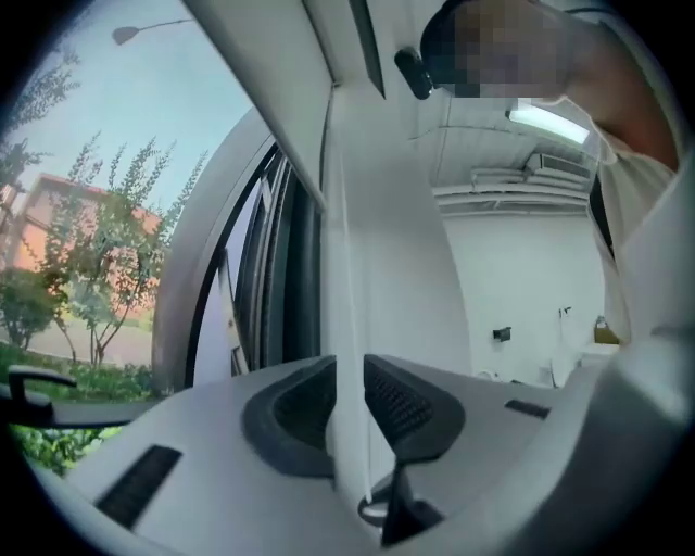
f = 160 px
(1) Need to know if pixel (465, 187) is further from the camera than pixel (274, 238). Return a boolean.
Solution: True
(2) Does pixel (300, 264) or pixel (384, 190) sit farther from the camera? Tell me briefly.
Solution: Pixel (384, 190) is further.
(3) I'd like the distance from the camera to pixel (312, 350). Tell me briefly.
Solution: Around 222 millimeters.
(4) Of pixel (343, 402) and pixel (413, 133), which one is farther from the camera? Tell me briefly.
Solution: Probably pixel (413, 133).
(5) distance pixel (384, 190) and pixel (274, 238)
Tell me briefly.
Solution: Close to 231 millimeters.
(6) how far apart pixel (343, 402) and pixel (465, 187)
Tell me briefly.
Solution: Estimated: 2069 millimeters.
